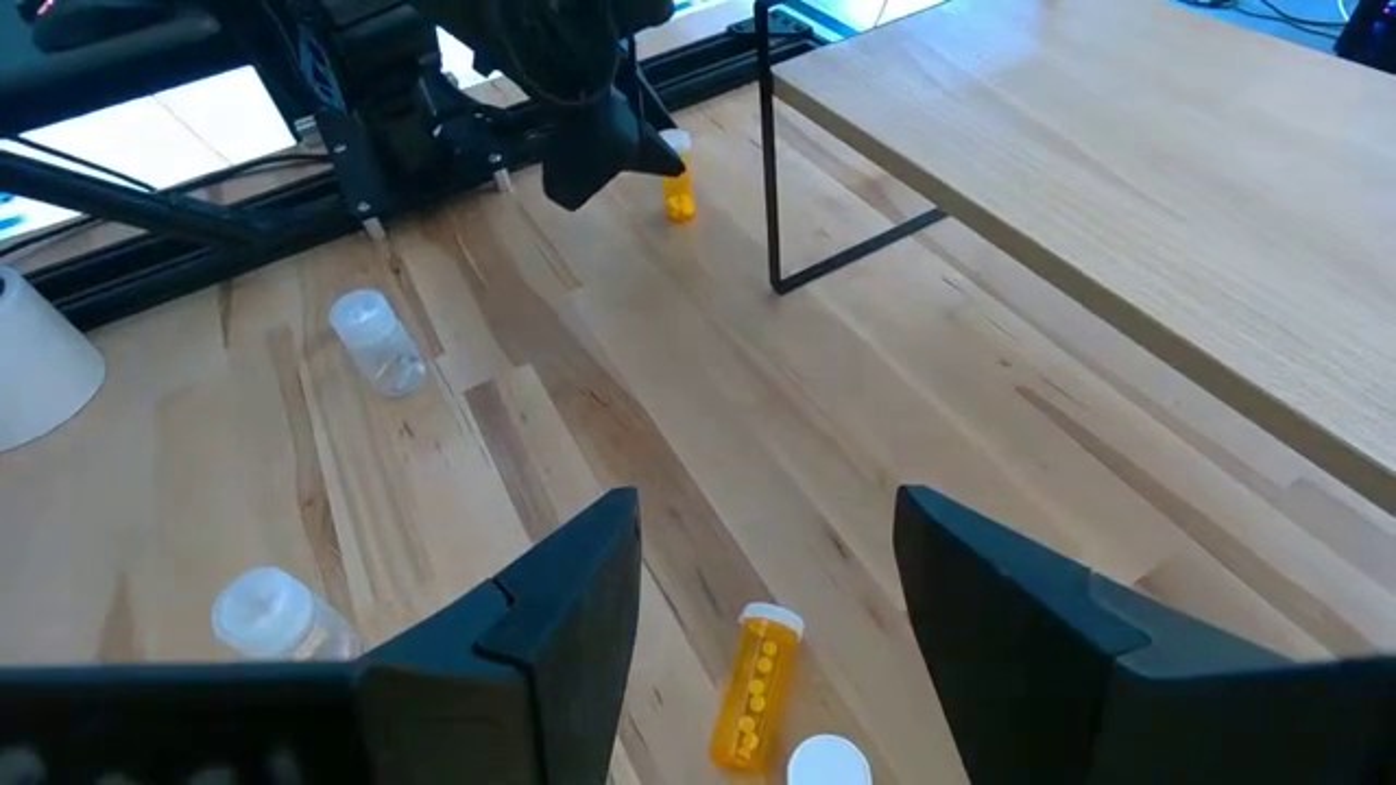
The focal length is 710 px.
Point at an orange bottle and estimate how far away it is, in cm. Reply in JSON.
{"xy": [773, 624], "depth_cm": 29.7}
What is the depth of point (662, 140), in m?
0.42
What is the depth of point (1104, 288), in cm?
23.2
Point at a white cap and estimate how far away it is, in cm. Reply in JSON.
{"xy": [265, 607], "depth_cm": 28.0}
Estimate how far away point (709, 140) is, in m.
0.60
